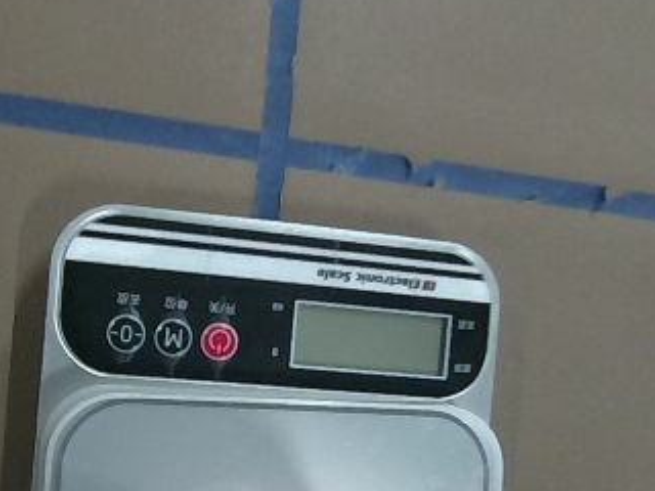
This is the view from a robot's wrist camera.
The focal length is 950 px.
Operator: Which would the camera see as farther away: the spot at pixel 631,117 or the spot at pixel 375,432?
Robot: spot at pixel 631,117
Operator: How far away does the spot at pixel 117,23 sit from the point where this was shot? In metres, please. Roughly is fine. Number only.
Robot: 0.31
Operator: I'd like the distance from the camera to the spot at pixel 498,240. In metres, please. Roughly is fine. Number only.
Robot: 0.35
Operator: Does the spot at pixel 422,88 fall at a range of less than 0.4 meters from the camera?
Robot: yes
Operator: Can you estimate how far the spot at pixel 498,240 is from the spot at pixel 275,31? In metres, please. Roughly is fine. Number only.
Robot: 0.11
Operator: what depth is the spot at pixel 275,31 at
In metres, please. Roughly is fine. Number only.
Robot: 0.33
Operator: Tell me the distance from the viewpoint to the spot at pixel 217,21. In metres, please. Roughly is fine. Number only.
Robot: 0.32
